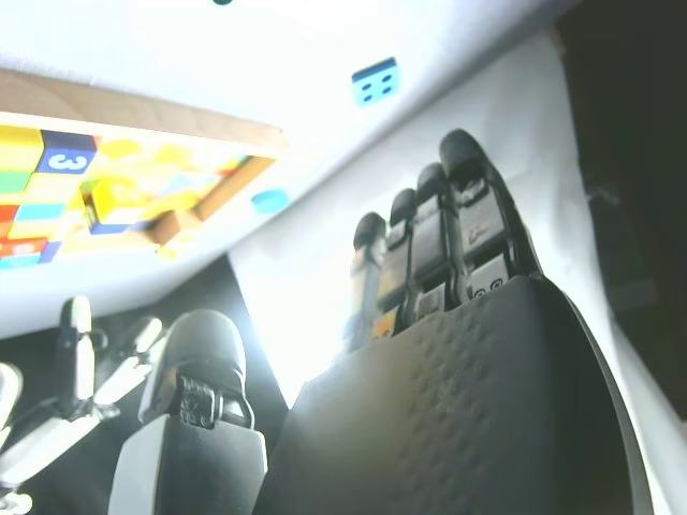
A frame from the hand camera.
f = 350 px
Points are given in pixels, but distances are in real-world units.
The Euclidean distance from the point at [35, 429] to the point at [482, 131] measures 23.0 inches.
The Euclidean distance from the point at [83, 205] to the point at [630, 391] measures 23.7 inches.
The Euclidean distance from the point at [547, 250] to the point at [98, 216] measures 18.6 inches.
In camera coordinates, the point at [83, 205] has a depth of 11.3 inches.
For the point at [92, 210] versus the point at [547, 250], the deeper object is the point at [547, 250].
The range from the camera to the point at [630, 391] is 16.7 inches.
